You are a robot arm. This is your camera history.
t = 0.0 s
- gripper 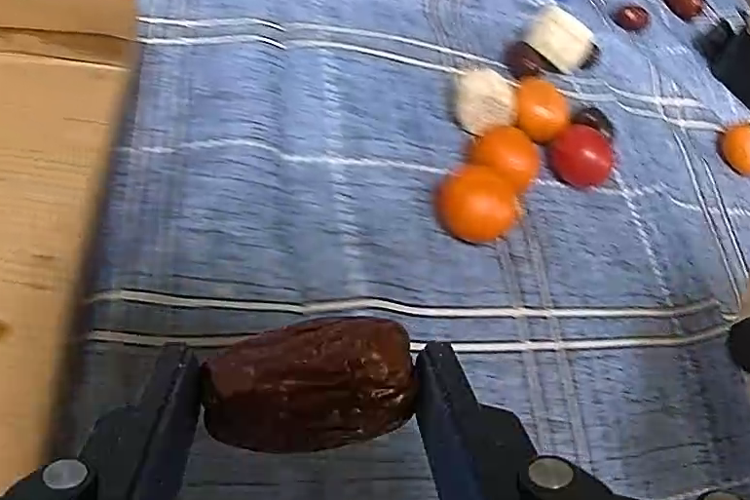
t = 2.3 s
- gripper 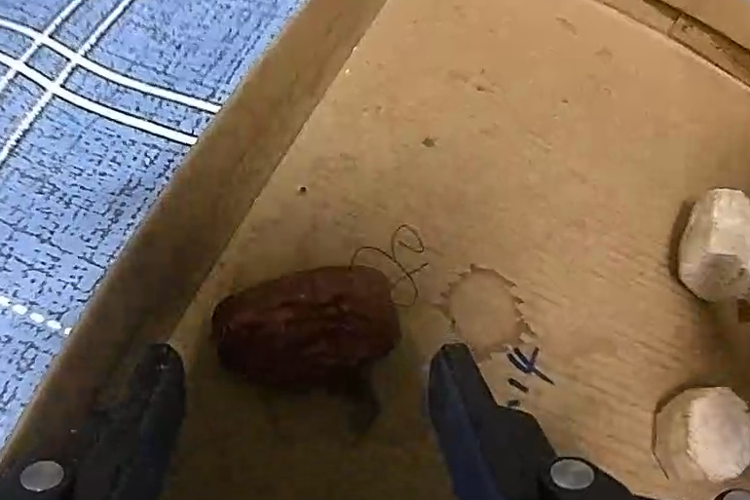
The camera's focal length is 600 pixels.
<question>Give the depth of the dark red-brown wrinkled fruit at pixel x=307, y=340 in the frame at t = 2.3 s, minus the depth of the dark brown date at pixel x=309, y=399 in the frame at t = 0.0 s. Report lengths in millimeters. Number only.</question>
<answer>31</answer>
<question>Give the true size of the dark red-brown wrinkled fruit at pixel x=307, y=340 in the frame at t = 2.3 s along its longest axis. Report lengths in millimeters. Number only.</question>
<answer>45</answer>
